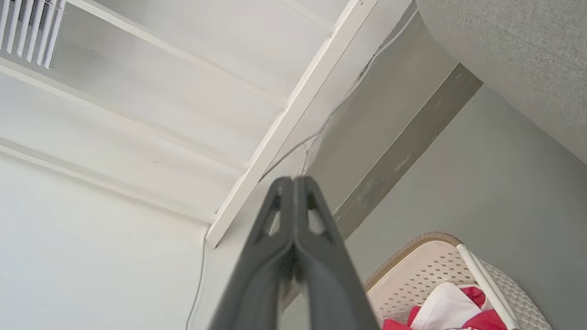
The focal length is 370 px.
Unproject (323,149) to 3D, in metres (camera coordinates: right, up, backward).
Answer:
(0.086, 0.046, -1.036)

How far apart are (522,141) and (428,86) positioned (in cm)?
20.7

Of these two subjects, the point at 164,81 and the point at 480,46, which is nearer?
the point at 480,46

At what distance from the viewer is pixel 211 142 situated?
1135mm

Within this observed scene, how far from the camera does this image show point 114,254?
946 mm

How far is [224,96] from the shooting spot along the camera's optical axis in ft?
3.505

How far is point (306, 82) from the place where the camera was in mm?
821

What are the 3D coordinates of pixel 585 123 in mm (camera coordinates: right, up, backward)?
(179, 26, -227)

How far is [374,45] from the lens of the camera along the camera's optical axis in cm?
100.1

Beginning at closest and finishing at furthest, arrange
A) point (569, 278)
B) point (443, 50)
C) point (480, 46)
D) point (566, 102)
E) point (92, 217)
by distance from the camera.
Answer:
point (566, 102), point (480, 46), point (569, 278), point (443, 50), point (92, 217)

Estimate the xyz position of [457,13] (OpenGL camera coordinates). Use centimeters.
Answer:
(15.4, 14.2, -34.4)

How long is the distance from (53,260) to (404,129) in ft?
2.859

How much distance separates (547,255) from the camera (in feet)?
1.606

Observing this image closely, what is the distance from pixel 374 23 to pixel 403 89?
25.7 cm

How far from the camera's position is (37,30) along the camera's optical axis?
78.0cm

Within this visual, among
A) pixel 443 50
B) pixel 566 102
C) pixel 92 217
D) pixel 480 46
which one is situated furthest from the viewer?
pixel 92 217

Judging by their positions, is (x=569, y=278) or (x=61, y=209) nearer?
(x=569, y=278)

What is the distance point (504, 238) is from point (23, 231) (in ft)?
3.290

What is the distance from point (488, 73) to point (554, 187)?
27.7 cm

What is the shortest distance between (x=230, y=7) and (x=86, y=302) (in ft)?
2.729

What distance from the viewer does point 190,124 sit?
43.44 inches

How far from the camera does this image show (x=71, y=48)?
3.104 feet

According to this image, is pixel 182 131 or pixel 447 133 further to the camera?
pixel 182 131
